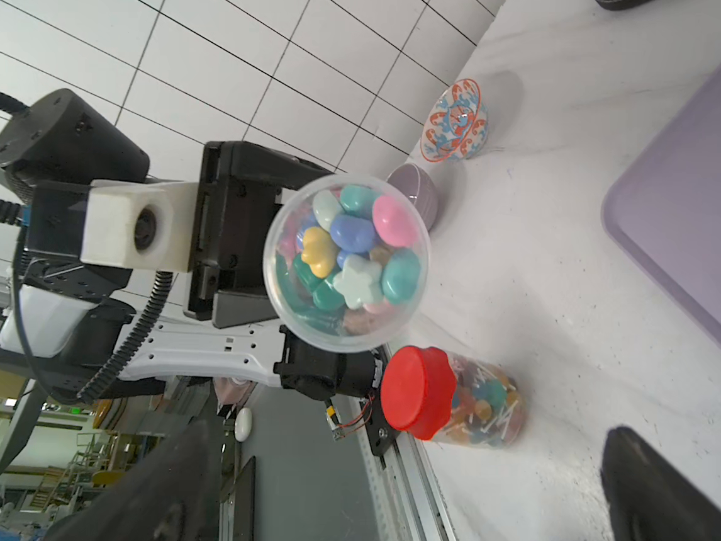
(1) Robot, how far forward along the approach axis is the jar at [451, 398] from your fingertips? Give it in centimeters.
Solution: 19.1
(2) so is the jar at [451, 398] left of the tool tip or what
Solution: No.
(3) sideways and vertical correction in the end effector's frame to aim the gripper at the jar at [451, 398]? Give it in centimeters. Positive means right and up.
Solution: [3.9, -20.6]
